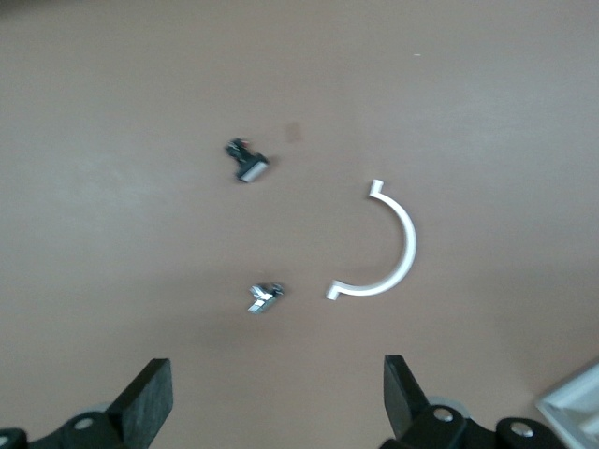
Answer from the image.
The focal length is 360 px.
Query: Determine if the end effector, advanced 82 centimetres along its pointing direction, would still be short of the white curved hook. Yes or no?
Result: No
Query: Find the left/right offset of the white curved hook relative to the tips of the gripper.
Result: Looks like 6.5 centimetres right.
